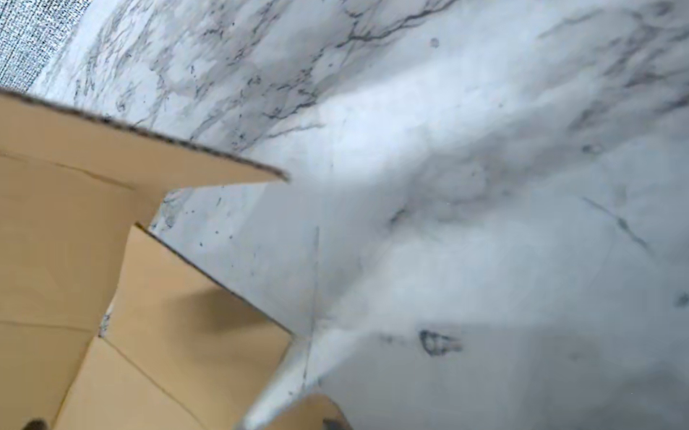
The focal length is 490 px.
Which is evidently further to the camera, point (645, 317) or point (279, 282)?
point (279, 282)

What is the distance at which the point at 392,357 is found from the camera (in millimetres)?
122

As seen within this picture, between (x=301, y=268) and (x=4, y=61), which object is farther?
(x=4, y=61)

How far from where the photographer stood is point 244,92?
18.7cm

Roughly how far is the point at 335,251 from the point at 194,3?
0.169 meters

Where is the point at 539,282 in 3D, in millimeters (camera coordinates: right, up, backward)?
(33, -11, -107)

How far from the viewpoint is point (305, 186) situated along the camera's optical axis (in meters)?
0.153

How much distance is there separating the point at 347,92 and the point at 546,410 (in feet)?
0.287

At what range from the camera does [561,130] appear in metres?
0.110

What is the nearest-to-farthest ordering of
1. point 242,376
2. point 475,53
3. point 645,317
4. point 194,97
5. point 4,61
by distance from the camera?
point 645,317, point 475,53, point 242,376, point 194,97, point 4,61

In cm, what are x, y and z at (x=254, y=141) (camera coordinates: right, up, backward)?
(-3.3, 2.5, -17.6)

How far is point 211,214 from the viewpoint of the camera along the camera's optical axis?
18.5cm

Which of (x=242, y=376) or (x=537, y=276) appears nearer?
(x=537, y=276)

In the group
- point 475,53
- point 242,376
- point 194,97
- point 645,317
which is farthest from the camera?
point 194,97

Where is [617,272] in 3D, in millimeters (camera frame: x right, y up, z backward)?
(42, -8, -100)

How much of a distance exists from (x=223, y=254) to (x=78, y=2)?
43.2 centimetres

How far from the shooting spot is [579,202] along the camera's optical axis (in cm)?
10.5

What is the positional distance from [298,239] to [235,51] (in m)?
0.093

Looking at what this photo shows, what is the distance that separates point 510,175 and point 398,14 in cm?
5.6

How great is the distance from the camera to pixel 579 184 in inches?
4.17

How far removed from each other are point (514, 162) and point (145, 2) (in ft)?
0.882

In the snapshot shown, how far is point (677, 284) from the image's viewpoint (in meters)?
0.095

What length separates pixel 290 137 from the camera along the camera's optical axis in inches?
6.39
